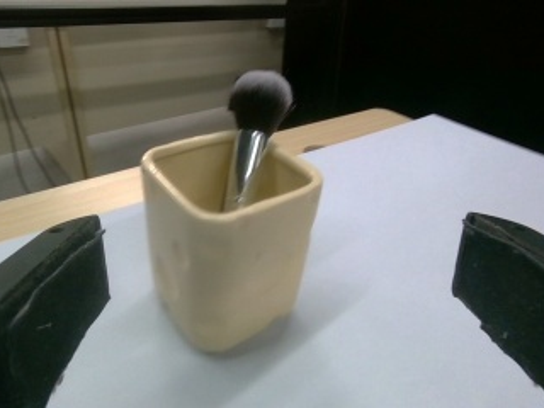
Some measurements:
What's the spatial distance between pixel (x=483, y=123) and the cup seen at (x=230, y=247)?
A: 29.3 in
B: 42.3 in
B: 42.3 in
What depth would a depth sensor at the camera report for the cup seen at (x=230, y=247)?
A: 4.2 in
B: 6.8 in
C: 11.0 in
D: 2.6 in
B: 6.8 in
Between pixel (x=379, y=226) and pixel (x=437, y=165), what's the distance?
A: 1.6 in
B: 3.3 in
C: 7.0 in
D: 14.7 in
C: 7.0 in
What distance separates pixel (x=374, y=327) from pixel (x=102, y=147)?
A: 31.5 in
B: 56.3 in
B: 56.3 in
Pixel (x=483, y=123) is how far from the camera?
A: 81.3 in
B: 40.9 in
B: 40.9 in
